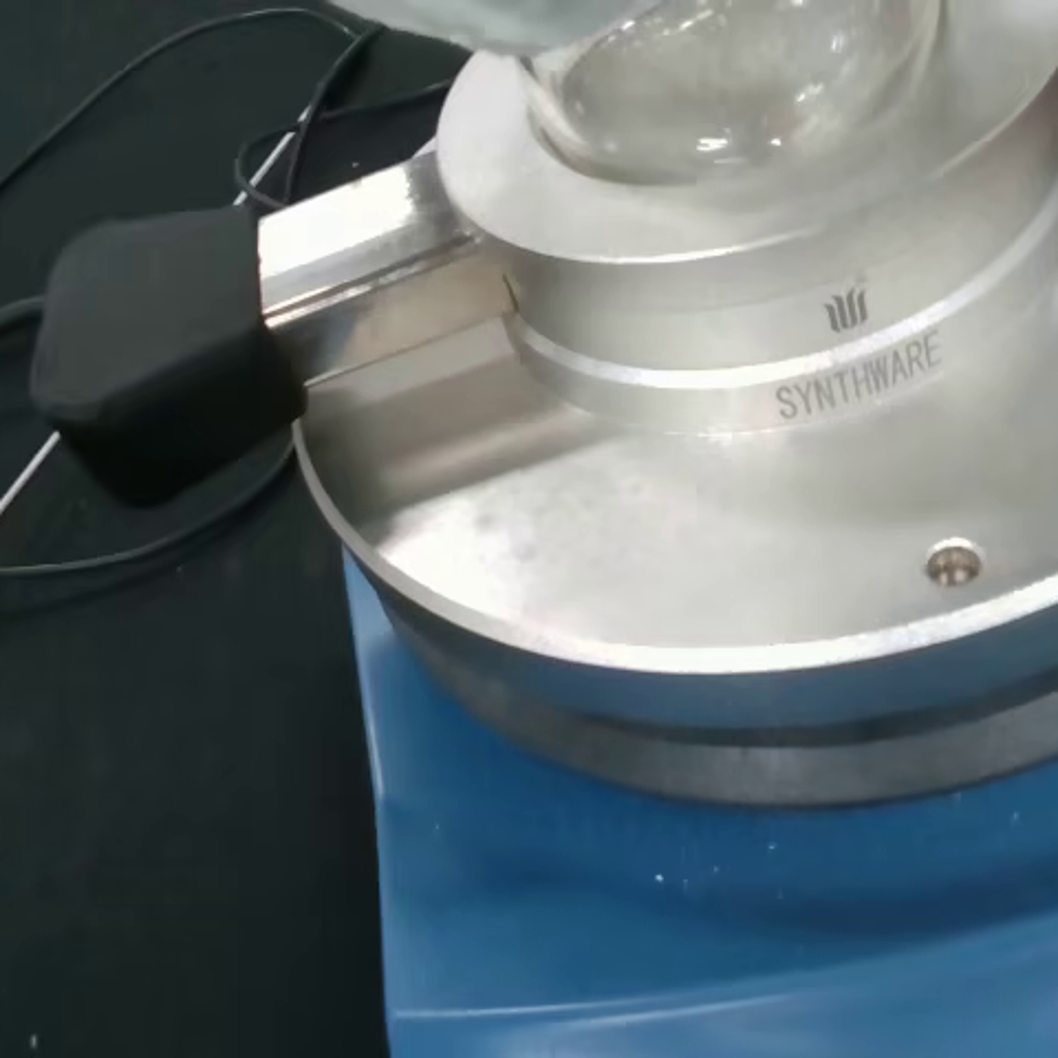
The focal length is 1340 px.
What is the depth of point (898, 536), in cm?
14.5
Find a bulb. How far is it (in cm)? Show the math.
Pixel: (699, 89)
Opposite edges: (530, 91), (904, 91)
Span in the image = 904 - 530 = 374 px
True span: about 4.5 cm
Depth = focal length * true span / span in the image = 1340 * 4.5 / 374 = 16.1 cm
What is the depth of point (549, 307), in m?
0.16
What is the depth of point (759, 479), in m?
0.16
